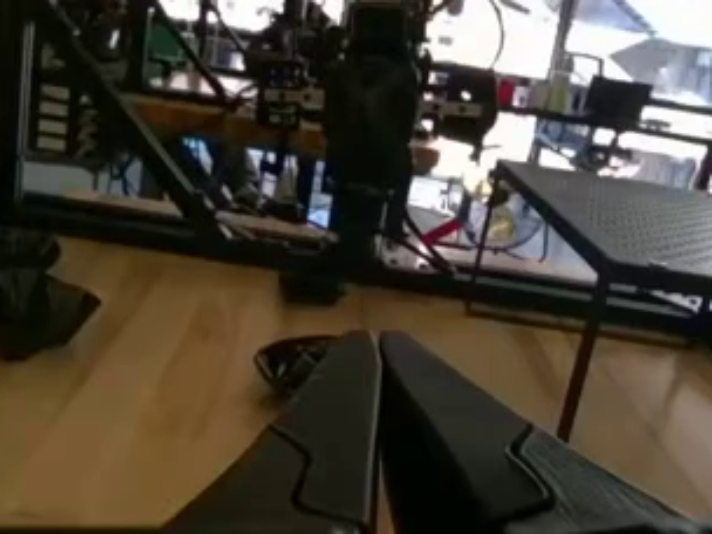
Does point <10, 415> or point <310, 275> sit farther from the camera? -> point <310, 275>
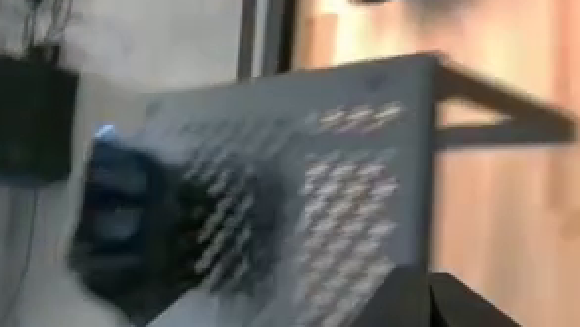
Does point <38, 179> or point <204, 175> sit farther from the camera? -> point <38, 179>
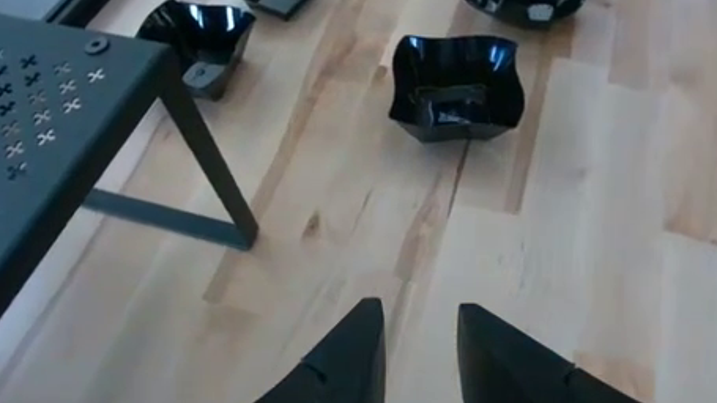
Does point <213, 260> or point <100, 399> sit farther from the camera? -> point <213, 260>
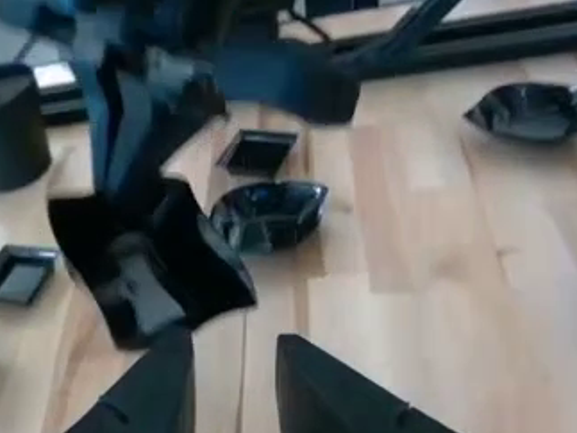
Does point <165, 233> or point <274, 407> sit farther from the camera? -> point <274, 407>
